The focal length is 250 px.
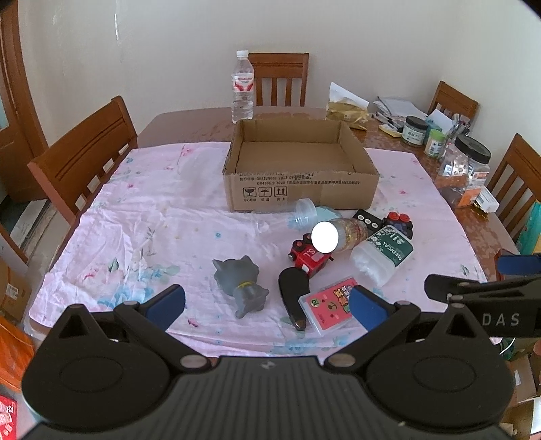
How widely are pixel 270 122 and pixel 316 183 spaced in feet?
0.822

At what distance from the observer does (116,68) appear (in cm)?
111.4

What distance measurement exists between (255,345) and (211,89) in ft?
4.725

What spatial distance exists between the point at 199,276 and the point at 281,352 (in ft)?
0.493

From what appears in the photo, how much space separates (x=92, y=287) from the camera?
30.3 centimetres

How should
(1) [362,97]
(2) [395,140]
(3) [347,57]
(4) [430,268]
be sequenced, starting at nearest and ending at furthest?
(4) [430,268]
(2) [395,140]
(3) [347,57]
(1) [362,97]

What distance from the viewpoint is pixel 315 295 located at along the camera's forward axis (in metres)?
0.290

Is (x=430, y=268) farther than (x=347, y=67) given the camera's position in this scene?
No

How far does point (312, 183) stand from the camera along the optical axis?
38.1 centimetres

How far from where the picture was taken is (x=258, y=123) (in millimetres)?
547

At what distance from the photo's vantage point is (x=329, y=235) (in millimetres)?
295

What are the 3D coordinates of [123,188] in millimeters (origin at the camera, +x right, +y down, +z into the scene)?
(-306, -84, 470)

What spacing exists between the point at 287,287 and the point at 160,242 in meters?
0.207

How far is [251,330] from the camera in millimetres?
280

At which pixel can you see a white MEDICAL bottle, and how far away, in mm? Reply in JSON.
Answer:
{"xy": [381, 257], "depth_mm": 302}

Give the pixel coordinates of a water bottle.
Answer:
[242,90]

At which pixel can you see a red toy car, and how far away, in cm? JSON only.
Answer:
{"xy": [309, 257], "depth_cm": 32.2}

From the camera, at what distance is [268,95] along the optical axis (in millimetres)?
1304

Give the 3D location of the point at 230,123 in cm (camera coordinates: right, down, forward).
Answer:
(-11.1, -31.0, 69.8)

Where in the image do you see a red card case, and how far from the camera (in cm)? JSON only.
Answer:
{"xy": [329, 305], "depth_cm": 28.4}

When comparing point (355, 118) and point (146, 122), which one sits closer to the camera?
point (355, 118)
